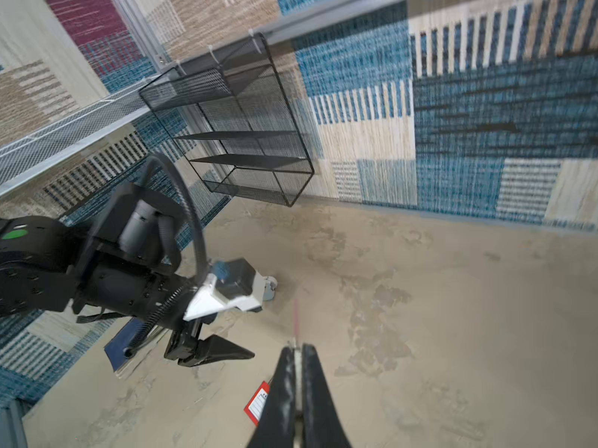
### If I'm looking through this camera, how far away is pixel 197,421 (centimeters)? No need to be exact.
Roughly 40 centimeters

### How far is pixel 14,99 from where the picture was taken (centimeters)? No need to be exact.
Roughly 51 centimeters

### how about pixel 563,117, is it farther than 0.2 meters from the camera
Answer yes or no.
Yes

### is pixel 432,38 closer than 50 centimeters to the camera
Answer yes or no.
Yes

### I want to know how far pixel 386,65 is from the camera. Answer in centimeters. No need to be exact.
Roughly 43 centimeters

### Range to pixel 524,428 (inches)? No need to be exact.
Roughly 11 inches

